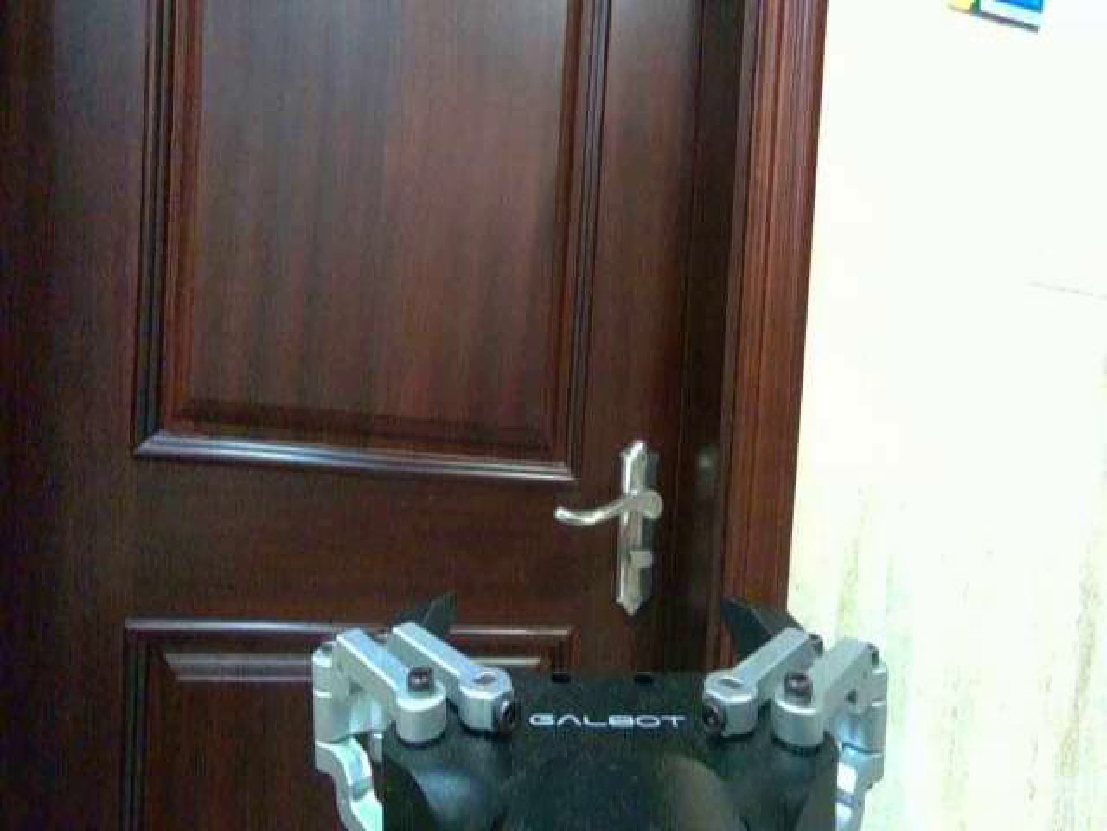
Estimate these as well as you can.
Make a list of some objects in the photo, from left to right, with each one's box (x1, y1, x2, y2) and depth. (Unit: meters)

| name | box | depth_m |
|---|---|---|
| brown wooden door | [0, 0, 809, 829] | 0.571 |
| silver door handle | [555, 441, 664, 615] | 0.599 |

